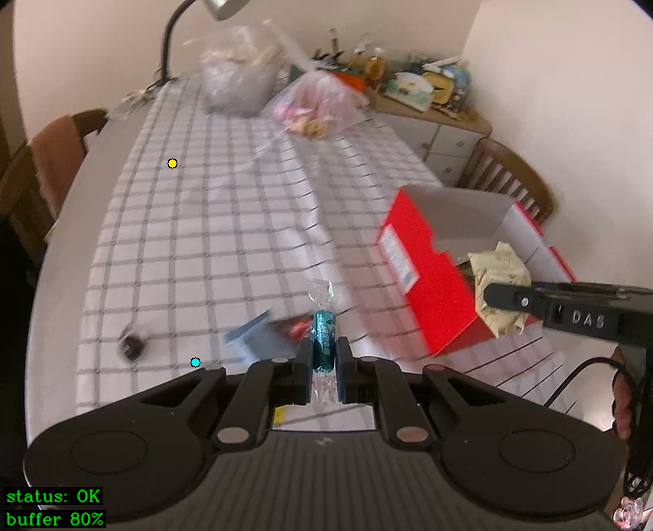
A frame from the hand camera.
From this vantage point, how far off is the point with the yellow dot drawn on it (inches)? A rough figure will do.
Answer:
20
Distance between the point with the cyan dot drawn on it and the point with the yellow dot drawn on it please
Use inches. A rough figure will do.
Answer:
16
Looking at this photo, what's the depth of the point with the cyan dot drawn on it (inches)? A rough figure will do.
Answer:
12
